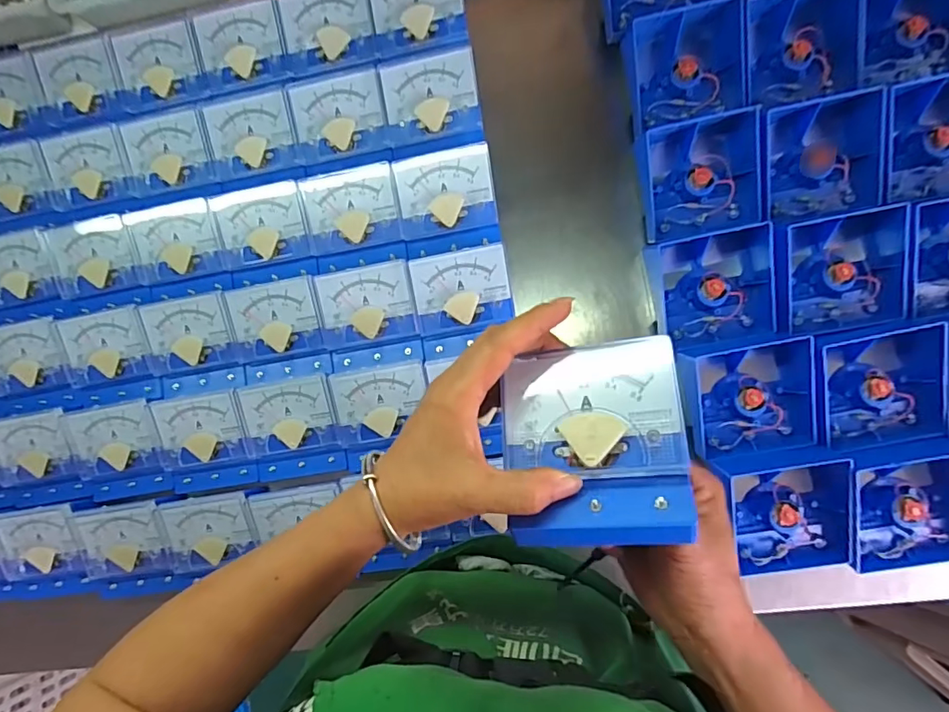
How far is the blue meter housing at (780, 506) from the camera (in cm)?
42.5
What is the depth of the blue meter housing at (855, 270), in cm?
43.7
